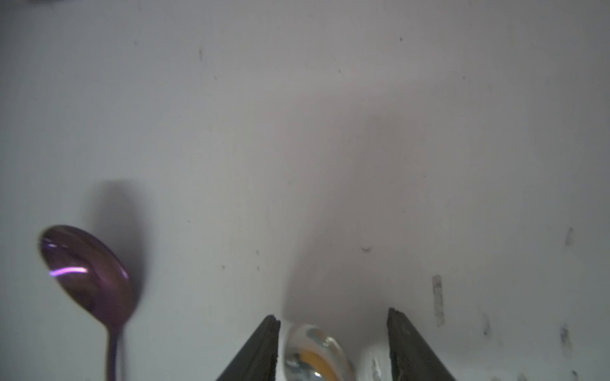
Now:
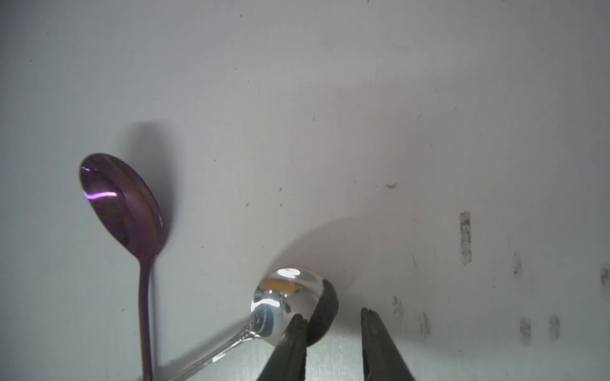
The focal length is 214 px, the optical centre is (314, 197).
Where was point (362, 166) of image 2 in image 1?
[336, 229]
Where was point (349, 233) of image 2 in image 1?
[326, 296]
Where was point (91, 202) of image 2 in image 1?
[54, 276]
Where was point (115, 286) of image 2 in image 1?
[80, 357]
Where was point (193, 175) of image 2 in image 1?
[165, 236]
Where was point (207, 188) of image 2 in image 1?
[180, 250]
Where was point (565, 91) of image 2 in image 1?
[523, 159]
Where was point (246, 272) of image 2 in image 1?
[222, 338]
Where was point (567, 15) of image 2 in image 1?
[521, 88]
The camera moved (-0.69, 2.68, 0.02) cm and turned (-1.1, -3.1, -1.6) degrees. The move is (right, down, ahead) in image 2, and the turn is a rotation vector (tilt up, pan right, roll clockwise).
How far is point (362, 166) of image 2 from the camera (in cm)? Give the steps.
Match in image 1: (336, 229)
Lens distortion: small
With the camera's turn undone = (336, 229) rotated by (1.1, 3.1, 1.6) degrees = (347, 226)
Shift in y = 226 − 166 = 60 px
Pixels from centre = 226 − 197 = 29 px
Depth = (focal length × move down − pixels from centre × move ahead) / shift = (214 × 2.68 − 29 × 0.02) / 60 = (573.52 − 0.58) / 60 = 572.94 / 60 = 9.5 cm
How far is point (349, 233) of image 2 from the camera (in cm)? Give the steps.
Match in image 1: (326, 296)
Lens distortion: small, but non-square pixels can throw off triangulation
Estimated depth ≈ 10.4 cm
